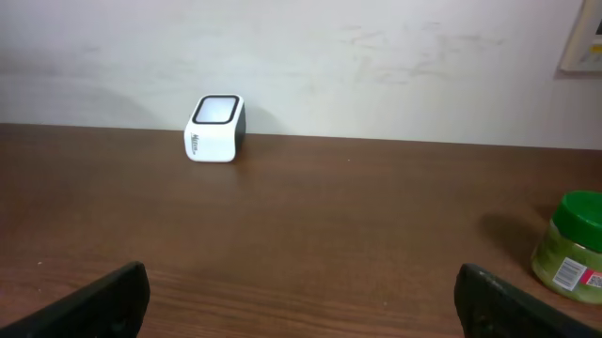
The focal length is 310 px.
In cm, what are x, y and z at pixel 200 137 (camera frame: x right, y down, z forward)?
(-17.0, -5.3, 53.2)

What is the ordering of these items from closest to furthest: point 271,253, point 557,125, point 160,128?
1. point 271,253
2. point 557,125
3. point 160,128

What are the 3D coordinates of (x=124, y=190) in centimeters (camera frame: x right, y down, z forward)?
(-27.0, 3.4, 47.2)

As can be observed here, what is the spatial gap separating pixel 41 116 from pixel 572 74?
3.696 ft

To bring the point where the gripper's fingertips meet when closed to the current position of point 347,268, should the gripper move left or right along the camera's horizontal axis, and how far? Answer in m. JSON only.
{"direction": "right", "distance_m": 0.053}

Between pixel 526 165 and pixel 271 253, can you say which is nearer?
pixel 271 253

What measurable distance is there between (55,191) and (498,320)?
58.5cm

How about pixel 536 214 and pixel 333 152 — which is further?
pixel 333 152

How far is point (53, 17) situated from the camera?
62.1cm

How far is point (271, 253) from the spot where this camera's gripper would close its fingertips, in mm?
263

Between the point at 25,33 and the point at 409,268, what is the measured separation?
862 millimetres

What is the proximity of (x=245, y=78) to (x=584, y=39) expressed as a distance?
60.0 cm

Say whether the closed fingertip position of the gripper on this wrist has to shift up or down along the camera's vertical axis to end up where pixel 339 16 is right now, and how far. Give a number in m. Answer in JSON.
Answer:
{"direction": "up", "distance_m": 0.310}

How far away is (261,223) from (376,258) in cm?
14.9

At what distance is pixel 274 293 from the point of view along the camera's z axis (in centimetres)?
30.1

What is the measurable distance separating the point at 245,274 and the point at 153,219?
167 millimetres

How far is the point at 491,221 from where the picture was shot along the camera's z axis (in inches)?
15.39

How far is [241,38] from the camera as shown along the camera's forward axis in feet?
1.936

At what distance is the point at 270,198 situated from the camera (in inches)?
17.59

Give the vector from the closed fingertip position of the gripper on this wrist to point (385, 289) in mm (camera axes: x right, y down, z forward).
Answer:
(86, 86, 207)

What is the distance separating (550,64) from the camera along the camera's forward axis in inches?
21.19

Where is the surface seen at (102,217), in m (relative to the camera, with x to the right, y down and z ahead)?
(-0.268, 0.067, 0.413)

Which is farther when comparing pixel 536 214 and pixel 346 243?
pixel 536 214

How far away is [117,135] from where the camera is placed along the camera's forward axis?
26.20 inches

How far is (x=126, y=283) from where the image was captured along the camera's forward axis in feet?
0.277

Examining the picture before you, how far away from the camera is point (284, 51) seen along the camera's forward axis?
1.932ft

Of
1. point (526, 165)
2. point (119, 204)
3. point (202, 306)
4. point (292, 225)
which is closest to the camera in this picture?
point (202, 306)
